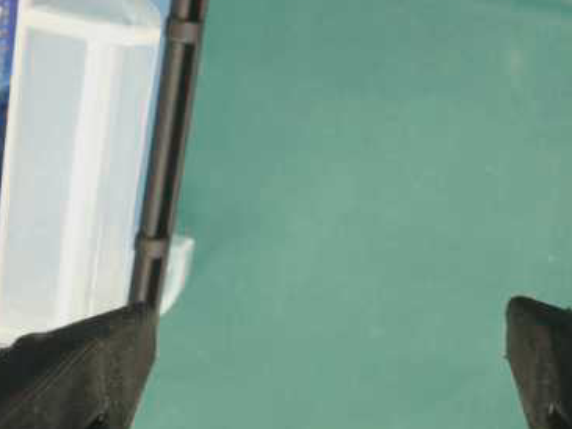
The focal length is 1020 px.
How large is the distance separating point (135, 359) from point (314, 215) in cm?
22.6

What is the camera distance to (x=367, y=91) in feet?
1.199

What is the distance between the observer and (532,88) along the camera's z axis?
1.167 ft

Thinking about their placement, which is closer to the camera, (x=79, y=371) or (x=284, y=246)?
(x=79, y=371)

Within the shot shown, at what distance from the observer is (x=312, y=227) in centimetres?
38.1

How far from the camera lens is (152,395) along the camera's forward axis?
0.410m

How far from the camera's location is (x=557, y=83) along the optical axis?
1.161ft

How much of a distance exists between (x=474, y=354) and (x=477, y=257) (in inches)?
1.53

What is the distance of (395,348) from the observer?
1.274 feet

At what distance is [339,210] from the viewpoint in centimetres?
37.8

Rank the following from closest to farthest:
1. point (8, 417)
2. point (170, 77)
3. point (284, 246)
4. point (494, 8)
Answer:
1. point (8, 417)
2. point (170, 77)
3. point (494, 8)
4. point (284, 246)

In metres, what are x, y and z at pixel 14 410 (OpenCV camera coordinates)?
(-0.029, 0.021, 0.108)

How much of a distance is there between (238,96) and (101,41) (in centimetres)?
16.6

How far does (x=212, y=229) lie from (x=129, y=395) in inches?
9.23

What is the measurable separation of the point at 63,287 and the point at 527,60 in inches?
7.79

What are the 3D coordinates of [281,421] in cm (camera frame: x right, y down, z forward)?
(-0.2, 8.3, 40.4)

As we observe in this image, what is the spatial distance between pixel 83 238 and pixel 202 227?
168 mm

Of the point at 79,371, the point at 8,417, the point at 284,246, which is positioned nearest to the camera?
the point at 8,417

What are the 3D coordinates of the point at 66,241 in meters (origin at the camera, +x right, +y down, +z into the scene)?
(-0.047, 0.006, 0.220)

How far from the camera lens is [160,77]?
0.267 metres

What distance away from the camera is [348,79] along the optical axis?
0.365 meters

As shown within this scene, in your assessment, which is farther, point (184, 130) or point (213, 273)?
point (213, 273)
